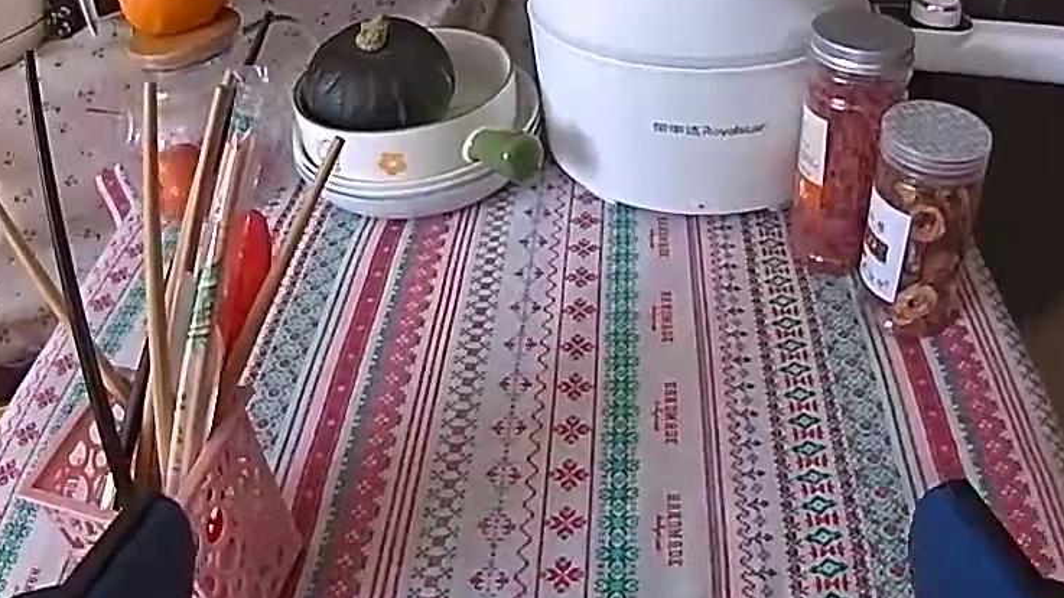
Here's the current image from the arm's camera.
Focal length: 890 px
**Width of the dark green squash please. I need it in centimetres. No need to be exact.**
10

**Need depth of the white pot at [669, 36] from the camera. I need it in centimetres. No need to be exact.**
47

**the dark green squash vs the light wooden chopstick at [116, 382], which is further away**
dark green squash

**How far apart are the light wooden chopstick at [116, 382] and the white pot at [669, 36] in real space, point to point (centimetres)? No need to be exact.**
33

